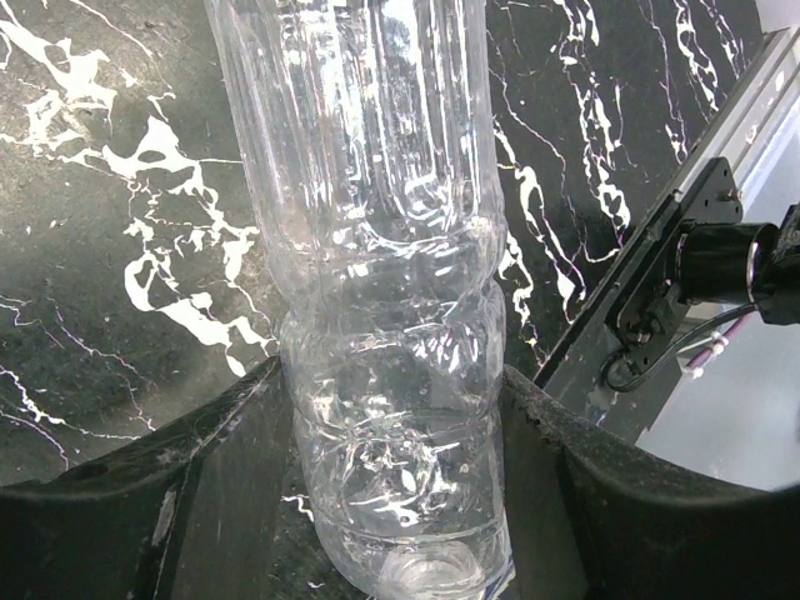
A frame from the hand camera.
Along the gripper's pointing direction, would the bottle at 359,75 lie beyond a 40 millimeters advance? (Y/N)
Answer: N.
Are you pointing at the bottle at 359,75 closely enough that the miss is under 40 millimeters? (Y/N)
Answer: N.
